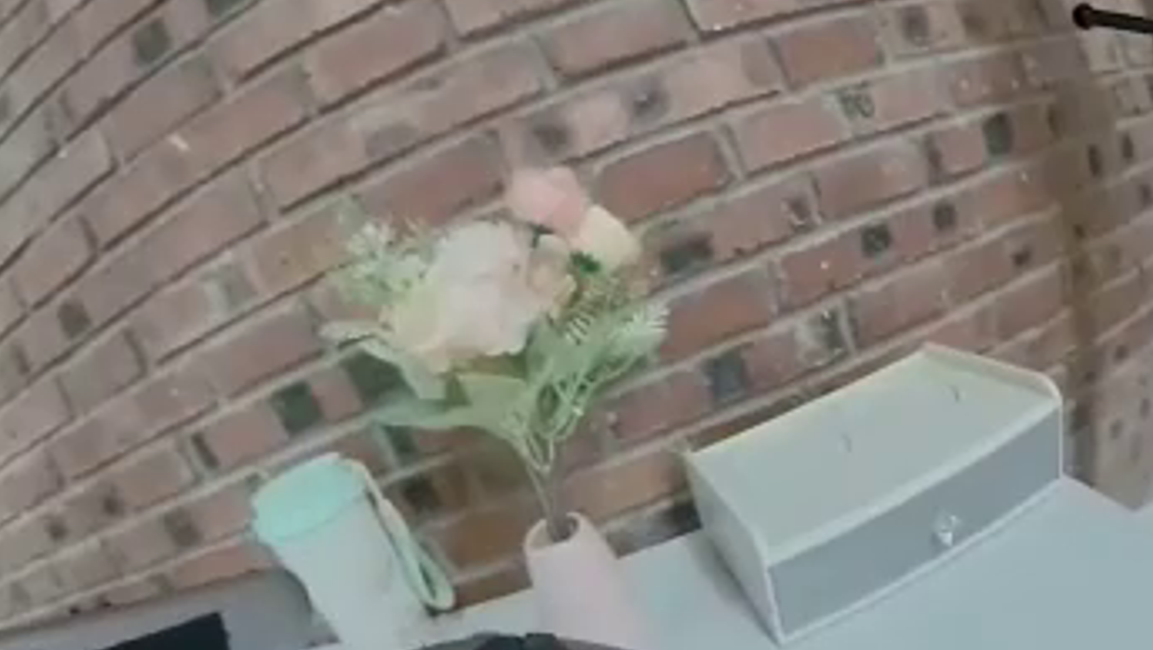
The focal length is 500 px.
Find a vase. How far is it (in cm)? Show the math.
Location: (584, 598)
Edges: (535, 594), (624, 578)
Span in pixels = √((624 - 535)² + (594 - 578)²) = 90 px
True span ≈ 5.3 cm
Depth = focal length · true span / span in pixels = 500 · 5.3 / 90 = 29.4 cm
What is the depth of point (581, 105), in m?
0.355
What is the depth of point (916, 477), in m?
0.254
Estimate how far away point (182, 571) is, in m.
0.475
